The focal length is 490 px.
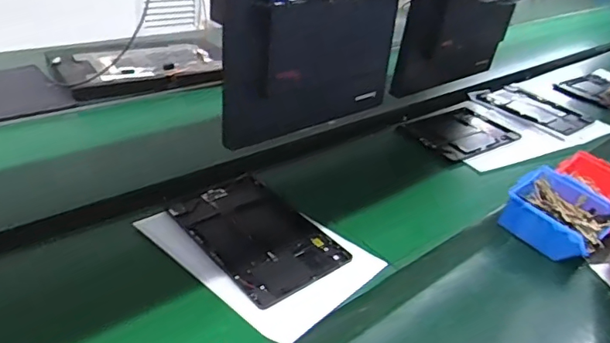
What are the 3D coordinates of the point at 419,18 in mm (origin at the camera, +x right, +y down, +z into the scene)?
(222, -299, 962)

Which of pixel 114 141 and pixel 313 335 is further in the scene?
pixel 114 141

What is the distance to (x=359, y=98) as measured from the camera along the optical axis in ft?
3.046

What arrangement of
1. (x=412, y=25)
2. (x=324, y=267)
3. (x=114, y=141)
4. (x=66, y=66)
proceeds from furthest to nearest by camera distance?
(x=114, y=141)
(x=66, y=66)
(x=412, y=25)
(x=324, y=267)

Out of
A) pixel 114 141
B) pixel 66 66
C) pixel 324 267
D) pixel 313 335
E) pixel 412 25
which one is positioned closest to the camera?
pixel 313 335

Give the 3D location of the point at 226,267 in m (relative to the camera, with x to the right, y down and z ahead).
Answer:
(-0.100, 0.123, 0.631)

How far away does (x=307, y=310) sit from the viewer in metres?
0.575

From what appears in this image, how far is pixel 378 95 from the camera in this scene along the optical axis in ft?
3.154

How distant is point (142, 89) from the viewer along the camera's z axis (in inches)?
43.43

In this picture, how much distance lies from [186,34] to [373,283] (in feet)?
3.304

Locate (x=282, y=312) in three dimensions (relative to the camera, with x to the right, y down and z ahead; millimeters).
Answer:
(-26, 164, 574)

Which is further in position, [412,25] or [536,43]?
[536,43]

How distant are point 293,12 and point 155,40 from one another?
0.751 m

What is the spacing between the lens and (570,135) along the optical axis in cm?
89.9

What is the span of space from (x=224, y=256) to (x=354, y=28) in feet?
1.434

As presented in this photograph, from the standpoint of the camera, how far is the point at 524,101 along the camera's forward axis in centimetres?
104.2

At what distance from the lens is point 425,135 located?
0.958 meters

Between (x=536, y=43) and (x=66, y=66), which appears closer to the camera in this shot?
(x=66, y=66)

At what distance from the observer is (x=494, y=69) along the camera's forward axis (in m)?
1.486

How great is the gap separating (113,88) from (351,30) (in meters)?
0.552

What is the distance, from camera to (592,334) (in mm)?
565

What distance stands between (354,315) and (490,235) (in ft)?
0.834

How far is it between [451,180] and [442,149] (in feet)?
0.199
